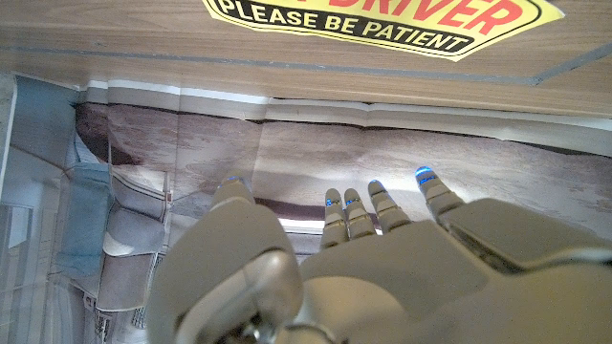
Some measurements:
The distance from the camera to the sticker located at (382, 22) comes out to 18.9 cm.
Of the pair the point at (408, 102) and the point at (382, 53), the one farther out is the point at (408, 102).
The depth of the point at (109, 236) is 57.8 cm.
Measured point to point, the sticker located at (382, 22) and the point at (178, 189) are 56.9 cm apart.
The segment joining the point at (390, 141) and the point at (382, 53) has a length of 18.8 cm.
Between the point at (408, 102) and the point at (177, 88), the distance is 53.7 cm.
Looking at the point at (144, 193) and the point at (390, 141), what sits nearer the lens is the point at (390, 141).
